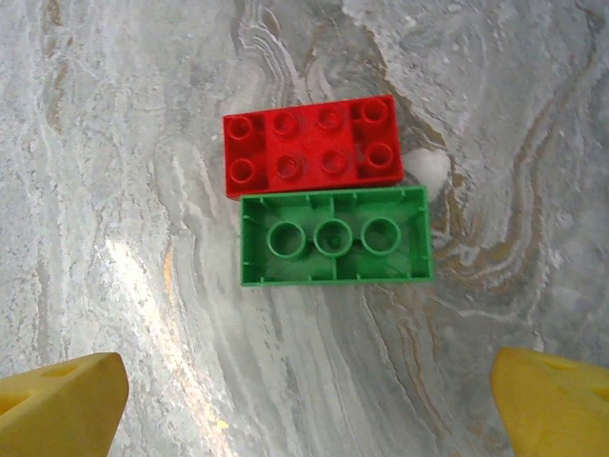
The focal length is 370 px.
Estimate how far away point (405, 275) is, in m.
0.13
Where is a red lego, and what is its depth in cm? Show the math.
Position in the image: (330, 145)
Edge pixels: (225, 159), (398, 138)
Apparent size = sqrt((398 - 225)**2 + (159 - 138)**2) = 174 px
True size ~ 6.3 cm
Depth = focal length * true size / apparent size = 370 * 6.3 / 174 = 13.4 cm
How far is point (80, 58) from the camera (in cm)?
17.2
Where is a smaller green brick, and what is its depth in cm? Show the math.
Position in the image: (354, 235)
Edge pixels: (242, 239), (429, 233)
Apparent size = sqrt((429 - 242)**2 + (239 - 233)**2) = 187 px
True size ~ 6.3 cm
Depth = focal length * true size / apparent size = 370 * 6.3 / 187 = 12.5 cm
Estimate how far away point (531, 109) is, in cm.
14.6
